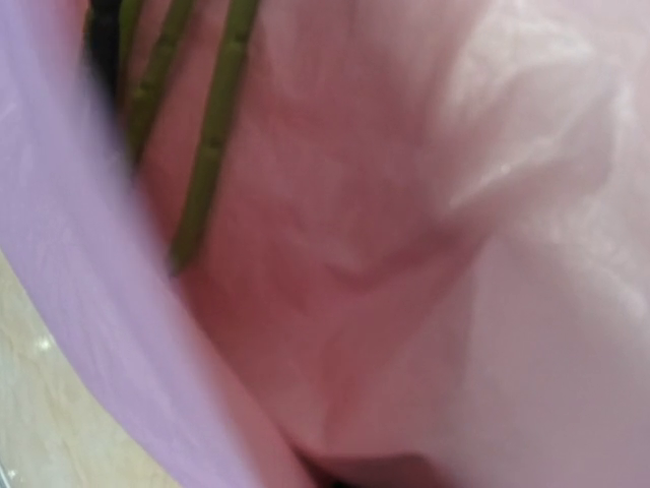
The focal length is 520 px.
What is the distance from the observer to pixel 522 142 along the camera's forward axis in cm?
6.9

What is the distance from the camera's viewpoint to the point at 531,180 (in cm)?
6.9

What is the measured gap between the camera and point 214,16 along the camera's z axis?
10.4 cm

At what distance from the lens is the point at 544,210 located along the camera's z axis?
0.070m

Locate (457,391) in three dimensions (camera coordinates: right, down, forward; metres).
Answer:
(0.022, 0.024, 0.080)

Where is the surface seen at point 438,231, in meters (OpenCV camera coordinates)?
(0.019, -0.002, 0.080)

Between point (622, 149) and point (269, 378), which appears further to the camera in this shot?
point (269, 378)

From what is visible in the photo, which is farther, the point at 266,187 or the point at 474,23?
the point at 266,187

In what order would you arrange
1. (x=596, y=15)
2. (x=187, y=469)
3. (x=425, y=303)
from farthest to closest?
(x=187, y=469)
(x=425, y=303)
(x=596, y=15)

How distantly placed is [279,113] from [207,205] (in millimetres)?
27

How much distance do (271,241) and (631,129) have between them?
66 mm

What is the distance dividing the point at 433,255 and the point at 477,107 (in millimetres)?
24

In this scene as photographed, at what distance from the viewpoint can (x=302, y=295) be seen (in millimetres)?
99

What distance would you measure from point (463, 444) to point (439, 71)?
59 mm

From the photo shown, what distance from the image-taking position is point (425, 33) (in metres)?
0.076

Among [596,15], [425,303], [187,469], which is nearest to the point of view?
[596,15]

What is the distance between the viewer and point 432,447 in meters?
0.083

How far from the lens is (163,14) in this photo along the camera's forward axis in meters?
0.114

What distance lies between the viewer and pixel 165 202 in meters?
0.119

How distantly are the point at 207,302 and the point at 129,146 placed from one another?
0.045 metres

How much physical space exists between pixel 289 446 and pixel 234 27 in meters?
0.086

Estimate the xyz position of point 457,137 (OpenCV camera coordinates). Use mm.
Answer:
(21, -16, 75)

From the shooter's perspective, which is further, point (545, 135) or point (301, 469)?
point (301, 469)
